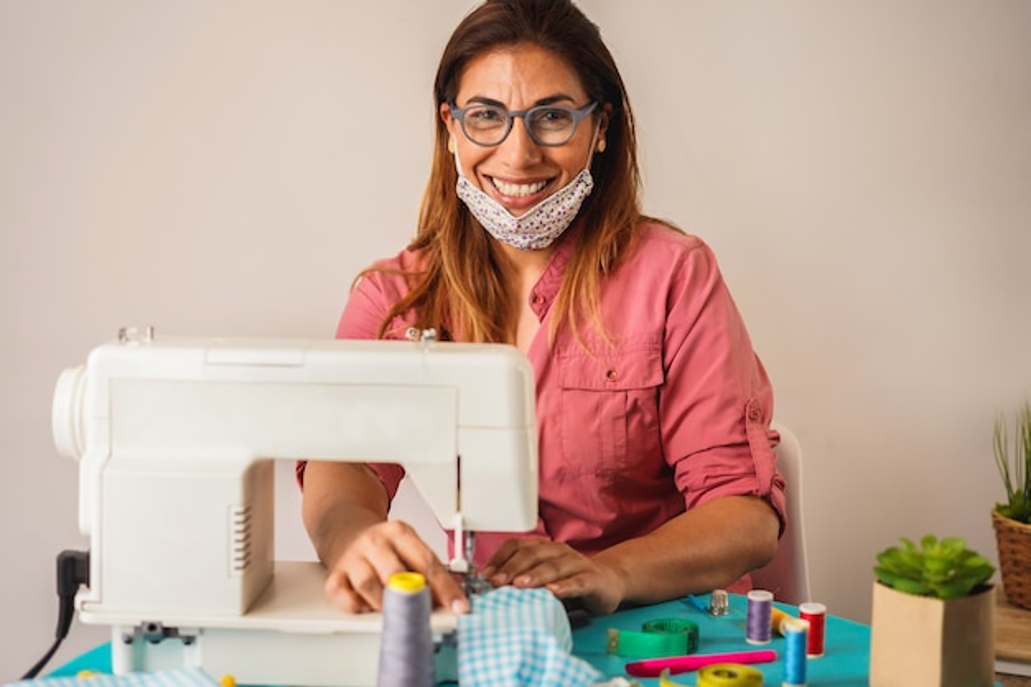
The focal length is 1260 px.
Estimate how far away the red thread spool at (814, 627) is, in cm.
146.2
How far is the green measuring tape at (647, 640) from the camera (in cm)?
147.2
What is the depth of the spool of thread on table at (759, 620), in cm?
151.2
